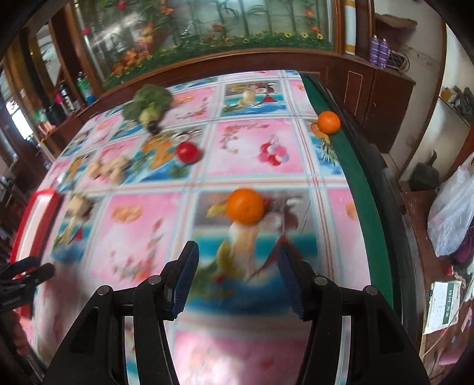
What's the minimum gripper opening that fits around the red tomato at (188,152)? A rough figure will do. Tell me briefly.
Answer: Side to side, the width of the red tomato at (188,152) is about 3 cm.
